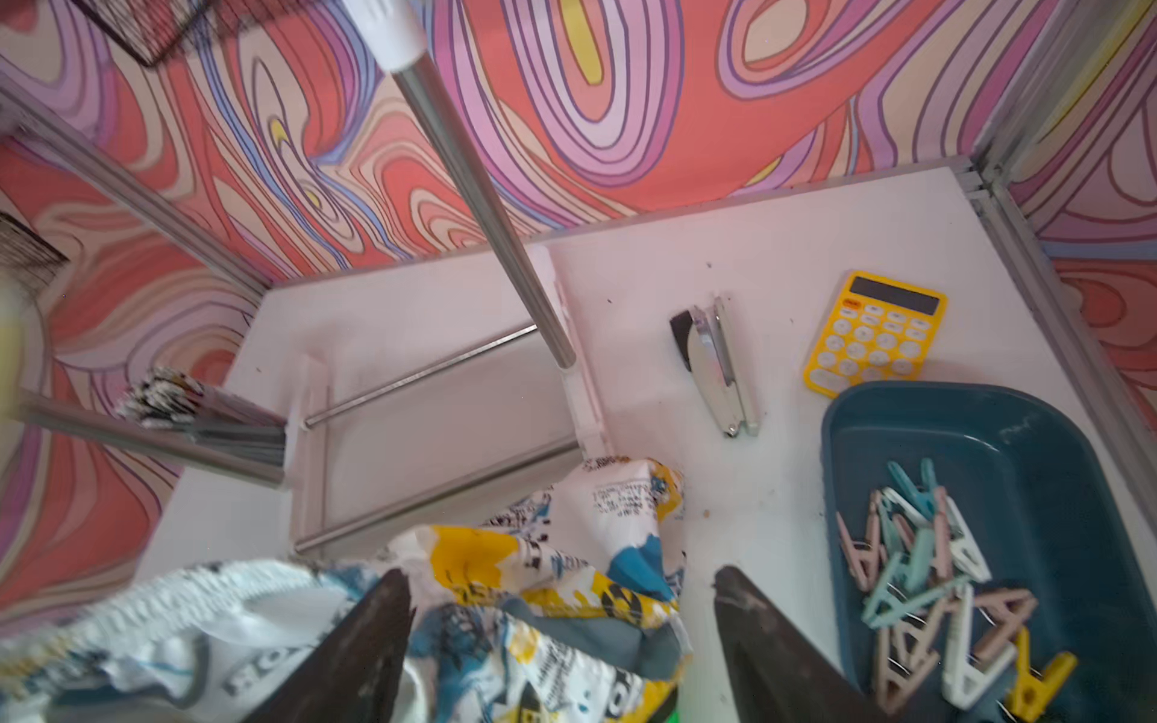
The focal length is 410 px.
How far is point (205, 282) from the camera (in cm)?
75.2
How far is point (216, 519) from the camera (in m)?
0.59
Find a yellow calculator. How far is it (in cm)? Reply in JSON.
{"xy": [881, 325], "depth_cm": 42.3}
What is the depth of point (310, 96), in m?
0.53
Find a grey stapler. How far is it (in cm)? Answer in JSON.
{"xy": [701, 329], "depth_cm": 46.9}
